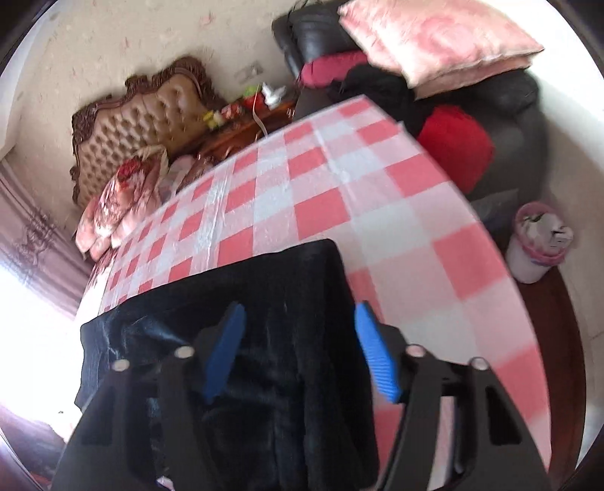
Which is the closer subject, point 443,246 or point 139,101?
point 443,246

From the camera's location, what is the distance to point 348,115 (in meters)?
0.354

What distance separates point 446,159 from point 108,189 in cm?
167.0

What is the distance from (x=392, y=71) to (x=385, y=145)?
0.468 metres

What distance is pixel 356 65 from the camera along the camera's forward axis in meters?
0.619

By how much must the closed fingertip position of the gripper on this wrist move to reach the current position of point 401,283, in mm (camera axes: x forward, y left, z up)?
(43, -77, 10)

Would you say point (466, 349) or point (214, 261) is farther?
point (214, 261)

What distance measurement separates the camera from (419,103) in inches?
19.33

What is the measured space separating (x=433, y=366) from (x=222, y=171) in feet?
1.595

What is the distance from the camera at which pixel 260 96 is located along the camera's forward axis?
1.028 metres

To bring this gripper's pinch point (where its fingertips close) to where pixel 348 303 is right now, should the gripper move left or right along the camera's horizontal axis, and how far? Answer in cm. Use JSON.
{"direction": "right", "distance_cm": 3.4}

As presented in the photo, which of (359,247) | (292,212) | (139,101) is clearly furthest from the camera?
(139,101)

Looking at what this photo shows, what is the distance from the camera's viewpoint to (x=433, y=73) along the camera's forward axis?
38.9 cm

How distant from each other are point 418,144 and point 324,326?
490 millimetres

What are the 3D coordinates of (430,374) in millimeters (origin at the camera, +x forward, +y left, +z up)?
(61, -43, -41)

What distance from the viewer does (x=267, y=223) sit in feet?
0.932

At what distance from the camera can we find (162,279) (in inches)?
13.53

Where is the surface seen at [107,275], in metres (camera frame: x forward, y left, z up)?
(1.229, 1.381, -0.178)

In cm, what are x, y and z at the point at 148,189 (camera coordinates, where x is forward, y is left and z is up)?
(117.1, 93.5, 37.1)

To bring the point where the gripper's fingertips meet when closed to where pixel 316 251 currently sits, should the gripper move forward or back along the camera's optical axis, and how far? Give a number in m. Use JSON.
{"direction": "forward", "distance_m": 0.068}

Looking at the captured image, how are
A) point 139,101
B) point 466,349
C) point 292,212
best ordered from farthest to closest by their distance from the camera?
1. point 139,101
2. point 292,212
3. point 466,349

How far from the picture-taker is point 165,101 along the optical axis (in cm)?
109.2

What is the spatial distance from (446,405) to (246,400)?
0.150 meters

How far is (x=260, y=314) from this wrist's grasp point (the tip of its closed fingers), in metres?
0.075

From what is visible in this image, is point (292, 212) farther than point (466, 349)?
Yes

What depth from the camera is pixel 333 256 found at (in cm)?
19.3

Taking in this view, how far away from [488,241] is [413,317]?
9.3 cm
